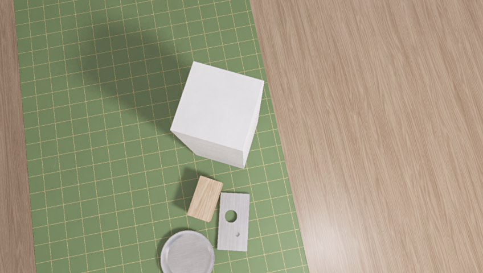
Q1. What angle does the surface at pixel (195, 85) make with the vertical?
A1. 90 degrees

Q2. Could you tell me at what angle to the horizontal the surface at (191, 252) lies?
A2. 0 degrees

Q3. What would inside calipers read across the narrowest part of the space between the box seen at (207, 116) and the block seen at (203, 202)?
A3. 0.040 meters

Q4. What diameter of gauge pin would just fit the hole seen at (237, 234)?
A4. 0.009 meters

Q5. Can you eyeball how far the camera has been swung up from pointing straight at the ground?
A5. 11 degrees

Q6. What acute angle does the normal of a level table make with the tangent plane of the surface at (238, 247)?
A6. 90 degrees

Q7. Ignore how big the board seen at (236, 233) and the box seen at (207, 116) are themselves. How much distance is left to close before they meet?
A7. 0.050 meters

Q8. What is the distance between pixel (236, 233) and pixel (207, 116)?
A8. 0.310 meters

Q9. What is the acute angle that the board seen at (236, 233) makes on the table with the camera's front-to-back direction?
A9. 6 degrees

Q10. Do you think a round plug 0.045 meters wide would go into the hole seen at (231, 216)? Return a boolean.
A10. False

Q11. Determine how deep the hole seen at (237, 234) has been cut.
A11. 0.005 meters

